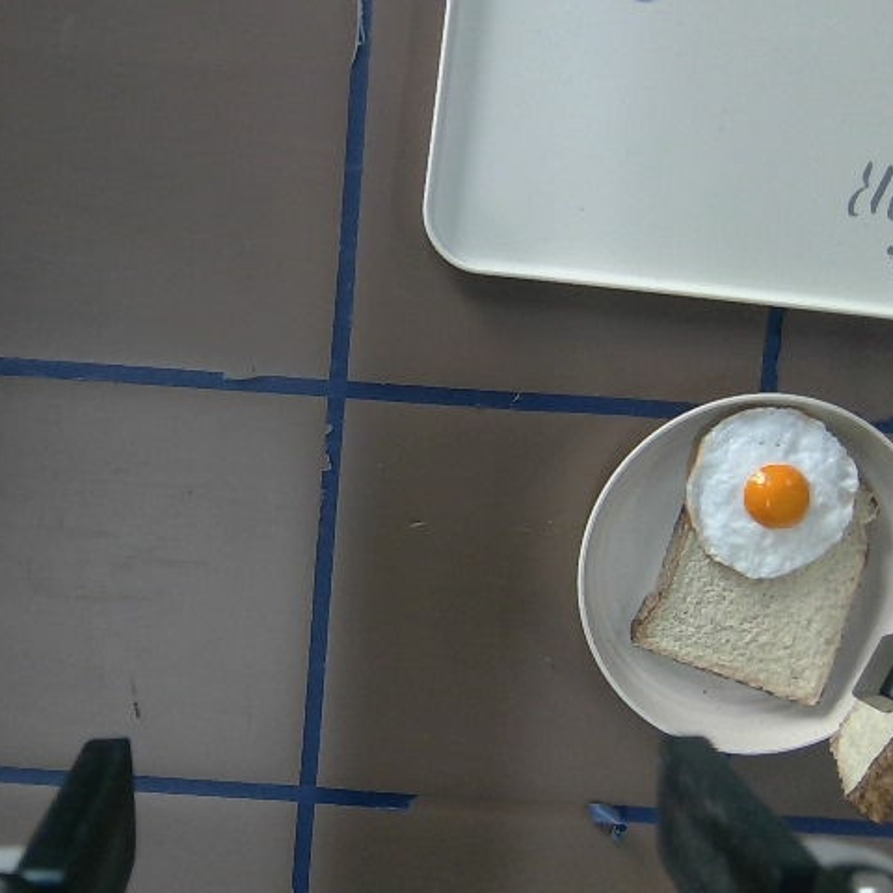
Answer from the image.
wrist image vertical delta from the tool axis to the fried egg	Up 1.1 cm.
the bread at 871,743 horizontal side vs hand	Right.
fingertip-to-fried egg lateral offset	Right 22.4 cm.
the plate at 681,698 sideways distance from gripper	Right 19.1 cm.
the bread at 871,743 camera range	35.8 cm.
